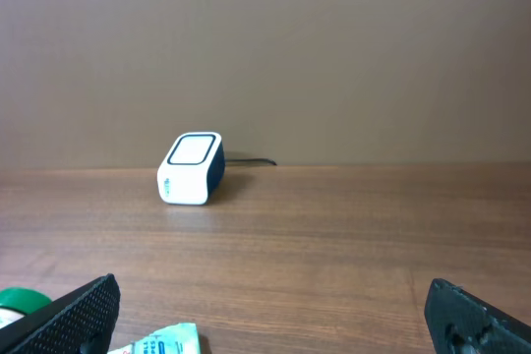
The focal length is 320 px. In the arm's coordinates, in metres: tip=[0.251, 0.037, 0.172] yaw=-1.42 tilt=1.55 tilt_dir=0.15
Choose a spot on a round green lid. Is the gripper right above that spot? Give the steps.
Round green lid: pixel (23, 300)
Spot straight below the gripper: below the image
Offset right in the image ≈ -0.229 m
Offset up in the image ≈ 0.131 m
Image right, in the arm's axes = (cos(yaw), sin(yaw)) = (cos(-1.42), sin(-1.42)) = (0.150, -0.989)
Image up, in the arm's axes = (-sin(yaw), cos(yaw)) = (0.989, 0.150)
Move = offset right * image right + offset up * image up = -0.229 * (0.150, -0.989) + 0.131 * (0.989, 0.150) = (0.095, 0.246) m
New position = tip + move = (0.251, 0.037) + (0.095, 0.246) = (0.346, 0.283) m
Distance to move = sqrt(0.095^2 + 0.246^2) = 0.264 m
Lined up (within 0.02 m)? 0.264 >= 0.02, so no
